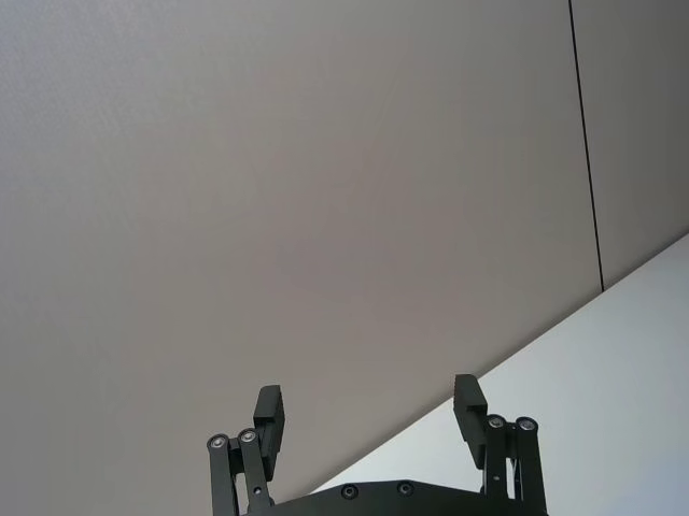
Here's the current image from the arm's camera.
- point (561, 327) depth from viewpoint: 519 mm
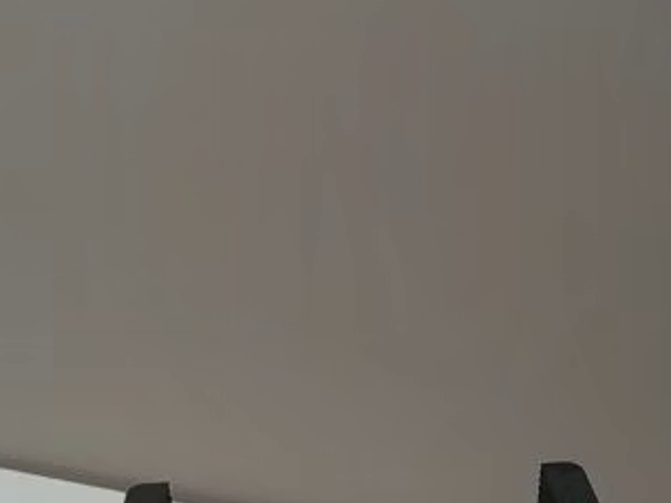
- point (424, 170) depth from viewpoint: 390 mm
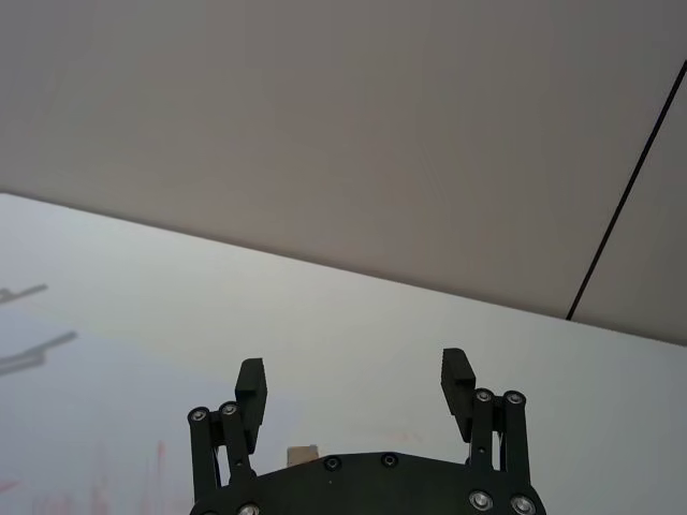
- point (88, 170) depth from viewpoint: 519 mm
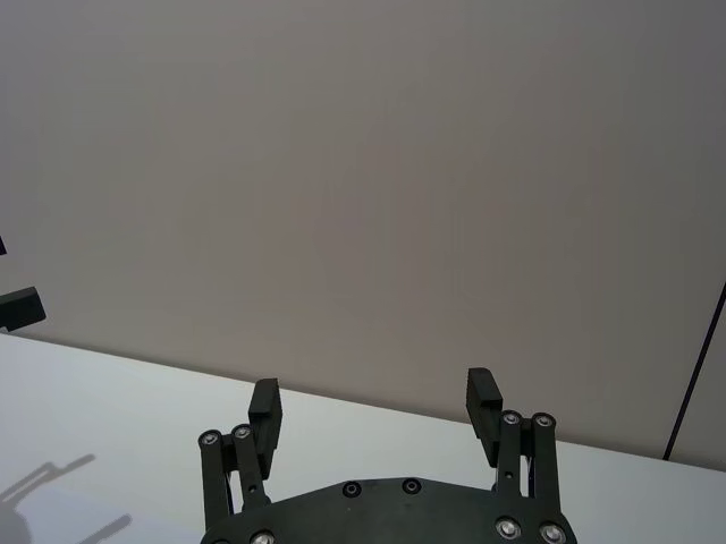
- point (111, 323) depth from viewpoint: 546 mm
